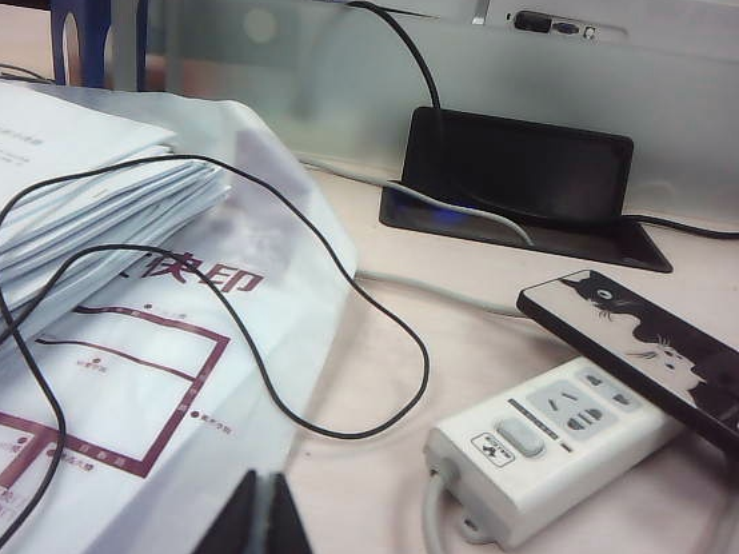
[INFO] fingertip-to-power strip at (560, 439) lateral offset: 12 cm right
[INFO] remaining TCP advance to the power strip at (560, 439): 15 cm
